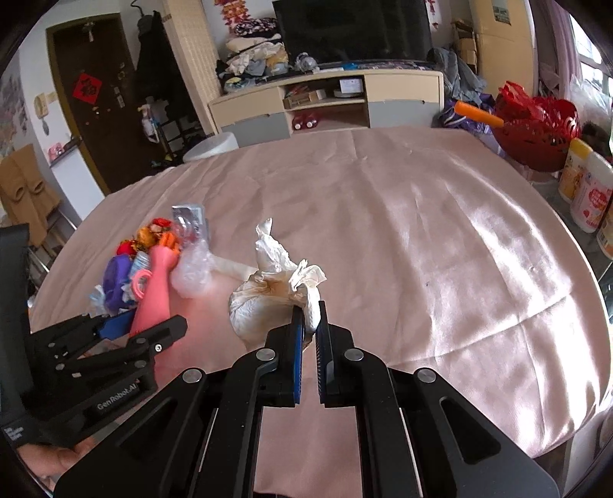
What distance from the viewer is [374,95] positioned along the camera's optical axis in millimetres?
1101

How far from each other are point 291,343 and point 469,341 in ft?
0.408

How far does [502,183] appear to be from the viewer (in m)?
0.218

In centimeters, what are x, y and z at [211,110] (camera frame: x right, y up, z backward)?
(-61.9, 93.1, -126.1)

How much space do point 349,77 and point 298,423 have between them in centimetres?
151.3

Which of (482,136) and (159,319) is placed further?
(482,136)

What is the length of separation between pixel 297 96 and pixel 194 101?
0.673 meters

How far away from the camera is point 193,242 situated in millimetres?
221

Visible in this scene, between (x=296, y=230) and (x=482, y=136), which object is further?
(x=482, y=136)

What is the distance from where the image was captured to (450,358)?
120 mm

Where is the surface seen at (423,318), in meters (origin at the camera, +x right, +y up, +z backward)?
(0.082, -0.046, -0.145)

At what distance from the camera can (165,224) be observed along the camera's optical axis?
0.252m

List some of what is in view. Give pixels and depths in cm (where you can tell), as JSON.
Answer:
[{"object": "white stool", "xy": [210, 147], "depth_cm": 112.1}, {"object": "red basket", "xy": [536, 126]}, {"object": "crumpled white tissue wad", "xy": [272, 290], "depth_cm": 12.1}, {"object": "TV cabinet", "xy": [326, 103], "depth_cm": 123.3}, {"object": "table", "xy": [421, 238], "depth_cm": 19.5}]

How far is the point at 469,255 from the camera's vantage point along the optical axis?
169mm

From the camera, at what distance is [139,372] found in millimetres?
83

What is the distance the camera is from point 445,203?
22.0 centimetres

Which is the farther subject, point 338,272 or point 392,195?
point 392,195

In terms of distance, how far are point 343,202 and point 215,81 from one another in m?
1.699
